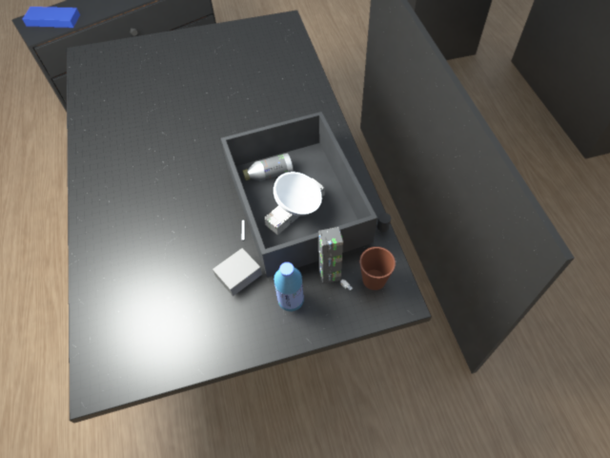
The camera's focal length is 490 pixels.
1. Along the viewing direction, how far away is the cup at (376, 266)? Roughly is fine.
1.3 metres
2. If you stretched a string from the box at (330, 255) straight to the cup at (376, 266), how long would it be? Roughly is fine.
0.2 metres
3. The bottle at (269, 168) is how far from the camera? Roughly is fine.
1.4 metres
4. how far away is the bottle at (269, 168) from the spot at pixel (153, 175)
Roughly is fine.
0.4 metres
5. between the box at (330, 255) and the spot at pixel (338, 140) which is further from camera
The spot at pixel (338, 140)
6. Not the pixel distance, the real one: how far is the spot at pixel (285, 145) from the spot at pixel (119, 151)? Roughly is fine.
0.5 metres
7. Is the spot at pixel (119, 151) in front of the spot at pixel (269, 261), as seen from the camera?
No
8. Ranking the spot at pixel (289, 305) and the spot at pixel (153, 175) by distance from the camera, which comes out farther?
The spot at pixel (153, 175)
